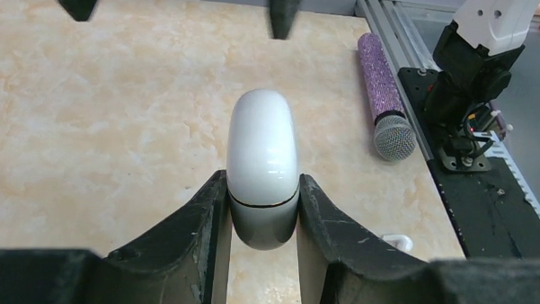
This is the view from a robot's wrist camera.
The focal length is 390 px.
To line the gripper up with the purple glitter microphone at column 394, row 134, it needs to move 6.3 in to the right.
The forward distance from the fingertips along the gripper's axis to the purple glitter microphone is 8.7 in.
